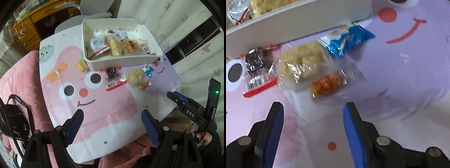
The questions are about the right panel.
[request] Any idea how wide the glossy blue wrapper at column 347, row 39 is (centimeters)? Roughly is fine.
[reply] The glossy blue wrapper at column 347, row 39 has a width of 4 centimeters.
[request] What is the depth value of the small orange packet at column 327, row 85 (centimeters)? Roughly is fine.
[reply] The depth at the small orange packet at column 327, row 85 is 25 centimeters.
[request] Estimate how far from the lens the glossy blue wrapper at column 347, row 39 is. Report lengths in centimeters. Roughly is fine.
[reply] The glossy blue wrapper at column 347, row 39 has a depth from the camera of 25 centimeters.
